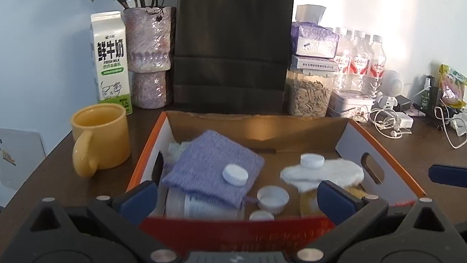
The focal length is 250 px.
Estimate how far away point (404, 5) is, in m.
0.588
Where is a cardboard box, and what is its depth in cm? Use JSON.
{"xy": [279, 138], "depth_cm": 42.6}
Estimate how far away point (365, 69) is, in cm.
62.4
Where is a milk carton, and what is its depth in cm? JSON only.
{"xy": [109, 53], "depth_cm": 45.9}
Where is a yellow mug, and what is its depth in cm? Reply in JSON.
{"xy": [100, 126], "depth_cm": 32.0}
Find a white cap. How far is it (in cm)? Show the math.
Position in the image: (234, 175)
Endpoints: (223, 169), (247, 181)
Size in pixels = √((247 − 223)² + (181 − 169)²) = 27 px
Real size ≈ 2.9 cm
Depth = focal length × real size ÷ size in pixels = 250 × 2.9 ÷ 27 = 26.9 cm
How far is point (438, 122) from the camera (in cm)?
60.5
